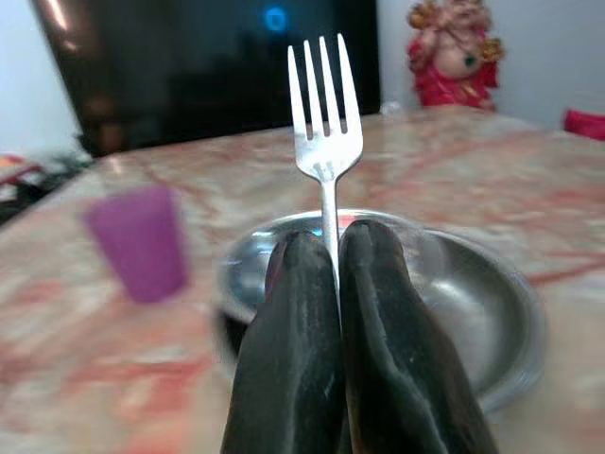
Q1. Estimate depth: the spot at x=154, y=340. In centimetres, please. Tell me briefly.
A1. Somewhere near 28.4 cm.

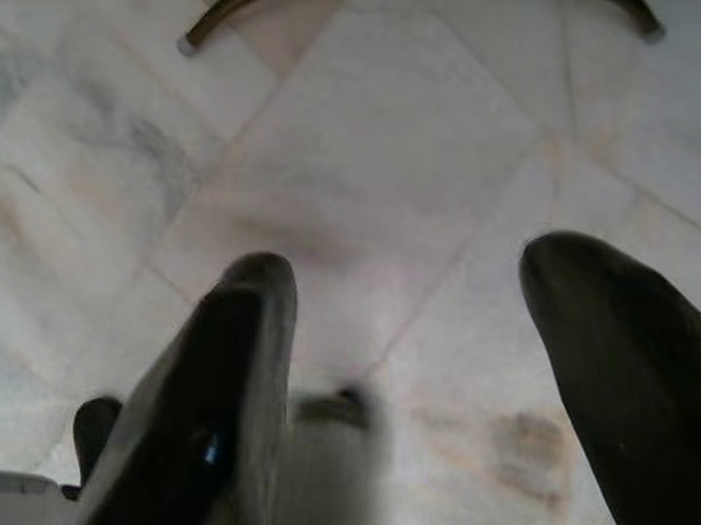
Q2. Estimate depth: the spot at x=506, y=150. In centimetres, please. Tell me briefly.
A2. Somewhere near 67.9 cm.

